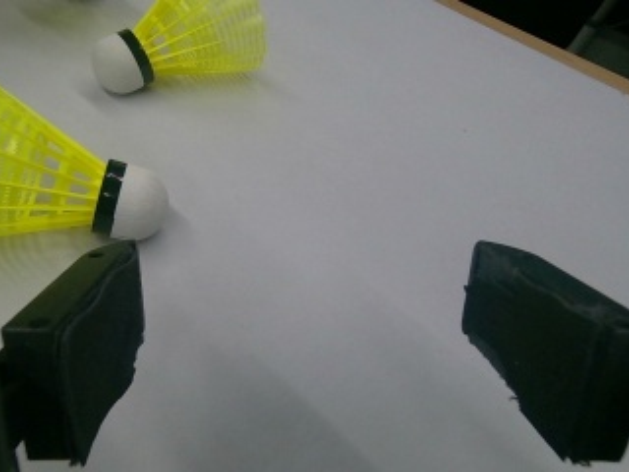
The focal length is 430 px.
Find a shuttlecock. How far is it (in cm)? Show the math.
Location: (195, 36)
Edge pixels: (93, 56), (261, 24)
Apparent span = sqrt((261 - 93)^2 + (56 - 24)^2) = 171 px
True span ≈ 8.3 cm
Depth = focal length * true span / apparent span = 430 * 8.3 / 171 = 20.9 cm
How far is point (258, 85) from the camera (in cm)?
23.9
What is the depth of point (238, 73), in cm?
24.4
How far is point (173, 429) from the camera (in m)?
0.117
